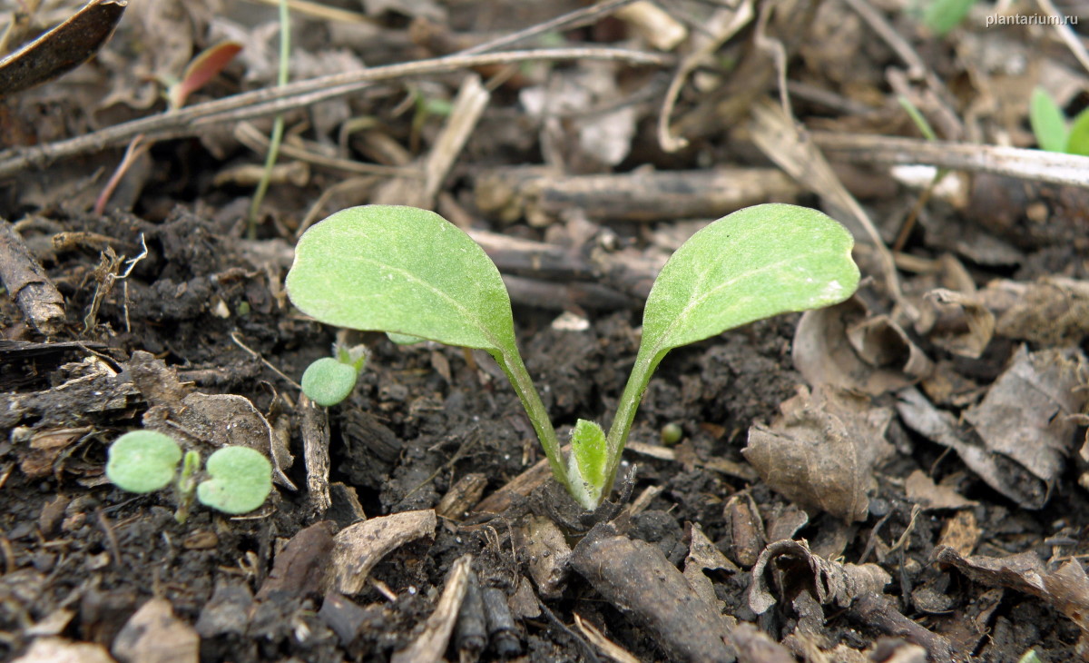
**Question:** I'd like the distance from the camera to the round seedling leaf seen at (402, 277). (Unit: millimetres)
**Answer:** Its depth is about 64 millimetres.

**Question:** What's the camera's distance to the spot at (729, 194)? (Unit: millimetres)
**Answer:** Somewhere near 101 millimetres.

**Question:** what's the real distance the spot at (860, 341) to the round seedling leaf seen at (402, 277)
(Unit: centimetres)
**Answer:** ~4.4 centimetres

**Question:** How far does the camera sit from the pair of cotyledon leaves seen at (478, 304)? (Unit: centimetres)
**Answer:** Maybe 6.7 centimetres.

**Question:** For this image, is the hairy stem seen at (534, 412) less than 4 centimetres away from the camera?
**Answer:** No.

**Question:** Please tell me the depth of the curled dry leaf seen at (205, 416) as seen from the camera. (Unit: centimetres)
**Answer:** Somewhere near 6.5 centimetres.

